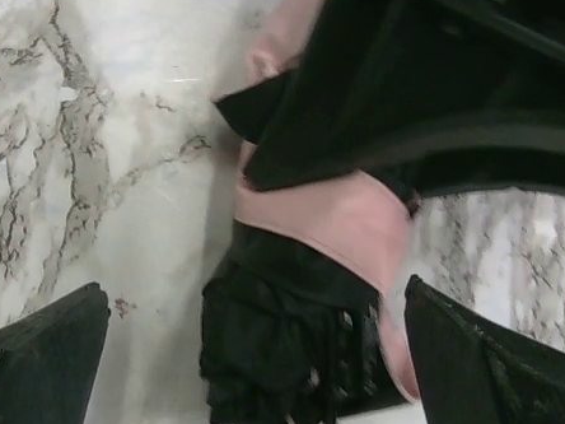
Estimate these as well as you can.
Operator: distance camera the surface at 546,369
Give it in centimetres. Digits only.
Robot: 8.2
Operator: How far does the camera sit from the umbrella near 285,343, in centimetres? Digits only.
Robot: 15.9
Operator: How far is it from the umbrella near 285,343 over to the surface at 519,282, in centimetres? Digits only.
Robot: 16.4
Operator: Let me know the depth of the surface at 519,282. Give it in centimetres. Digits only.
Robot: 26.5
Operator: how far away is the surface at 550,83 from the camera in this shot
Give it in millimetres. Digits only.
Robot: 118
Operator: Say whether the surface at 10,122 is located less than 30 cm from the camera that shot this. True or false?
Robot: True.
